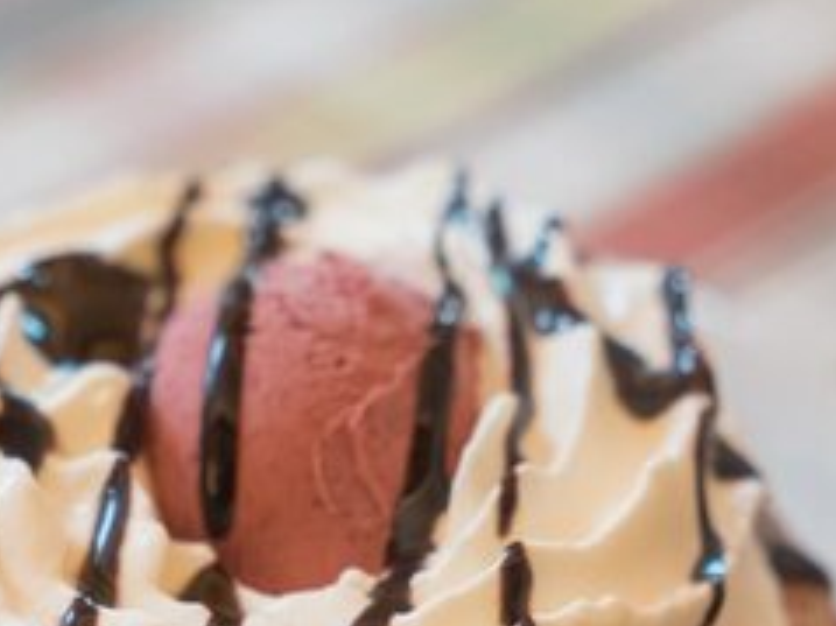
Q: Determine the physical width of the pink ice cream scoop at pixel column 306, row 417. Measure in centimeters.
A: 3.5
